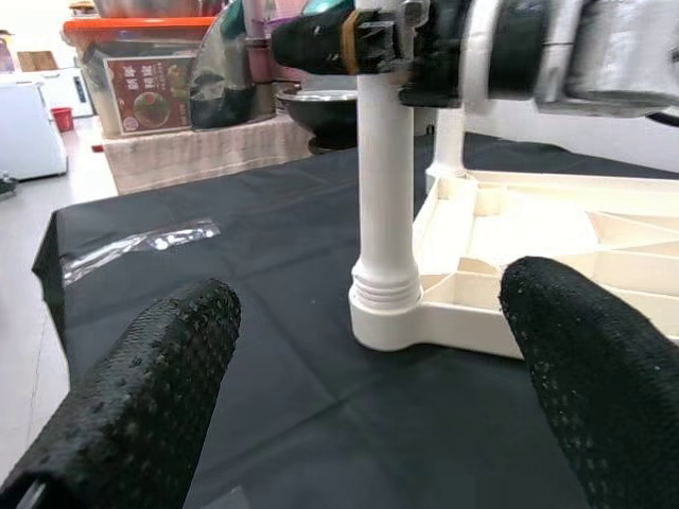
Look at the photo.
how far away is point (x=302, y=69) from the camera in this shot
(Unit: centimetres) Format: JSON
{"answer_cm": 23.3}
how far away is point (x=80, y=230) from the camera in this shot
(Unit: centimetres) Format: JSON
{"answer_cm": 51.2}
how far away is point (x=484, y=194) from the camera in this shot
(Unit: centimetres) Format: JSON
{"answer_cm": 49.8}
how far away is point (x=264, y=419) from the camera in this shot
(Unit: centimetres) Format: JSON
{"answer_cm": 25.4}
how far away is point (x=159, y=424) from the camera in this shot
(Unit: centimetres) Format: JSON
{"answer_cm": 6.3}
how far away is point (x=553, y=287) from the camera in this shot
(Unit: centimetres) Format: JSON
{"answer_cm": 8.3}
